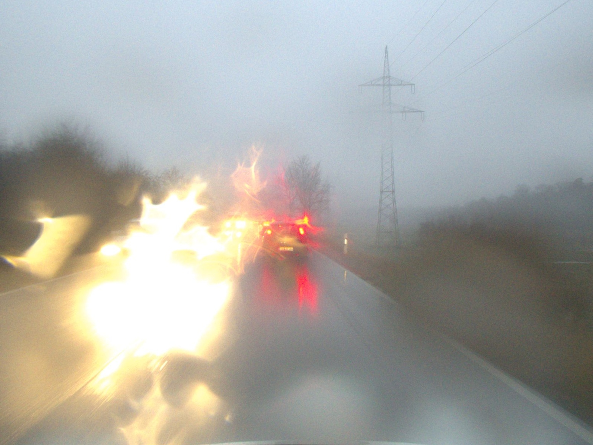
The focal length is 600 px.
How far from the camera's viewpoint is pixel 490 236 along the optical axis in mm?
16274

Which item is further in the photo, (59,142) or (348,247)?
(59,142)

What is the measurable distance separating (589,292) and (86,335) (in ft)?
32.6

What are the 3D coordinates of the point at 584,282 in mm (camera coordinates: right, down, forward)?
(6016, 1196, 12553)

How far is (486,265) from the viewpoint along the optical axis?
16288 mm

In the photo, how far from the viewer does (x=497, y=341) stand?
7.83 m

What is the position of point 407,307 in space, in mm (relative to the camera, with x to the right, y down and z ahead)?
(2005, 1469, 10840)

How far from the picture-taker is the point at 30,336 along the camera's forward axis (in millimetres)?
8038

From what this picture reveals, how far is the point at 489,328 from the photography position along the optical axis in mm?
8650

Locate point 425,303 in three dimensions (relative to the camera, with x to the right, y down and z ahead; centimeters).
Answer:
(238, 143, 1106)

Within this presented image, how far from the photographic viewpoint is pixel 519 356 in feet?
23.2

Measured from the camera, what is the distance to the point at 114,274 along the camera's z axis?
16330mm

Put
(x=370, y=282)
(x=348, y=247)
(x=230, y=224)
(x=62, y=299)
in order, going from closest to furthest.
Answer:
1. (x=62, y=299)
2. (x=370, y=282)
3. (x=348, y=247)
4. (x=230, y=224)

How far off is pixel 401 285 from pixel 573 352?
6653 millimetres

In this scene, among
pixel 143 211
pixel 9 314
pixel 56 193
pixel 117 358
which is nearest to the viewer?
pixel 117 358

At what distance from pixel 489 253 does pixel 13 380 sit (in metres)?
12.9

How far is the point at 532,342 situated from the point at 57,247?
80.3 feet

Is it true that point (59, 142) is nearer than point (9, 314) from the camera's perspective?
No

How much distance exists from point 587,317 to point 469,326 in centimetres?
519

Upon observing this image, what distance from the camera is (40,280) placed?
14.8 m

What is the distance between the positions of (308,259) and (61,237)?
13859 millimetres

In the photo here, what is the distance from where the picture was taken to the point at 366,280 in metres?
15.6
